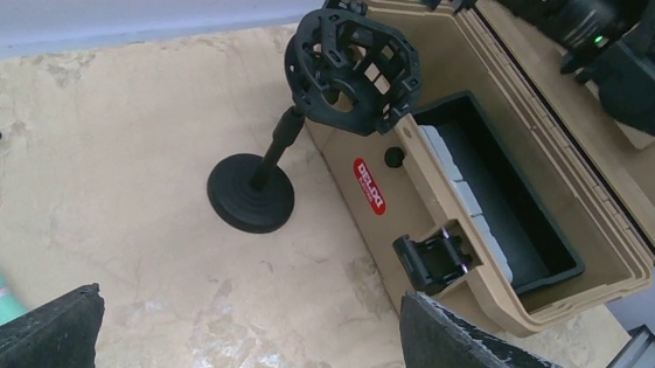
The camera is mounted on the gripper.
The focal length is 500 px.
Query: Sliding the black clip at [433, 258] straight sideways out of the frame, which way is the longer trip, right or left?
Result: left
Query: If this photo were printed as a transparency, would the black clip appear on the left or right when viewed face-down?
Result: left
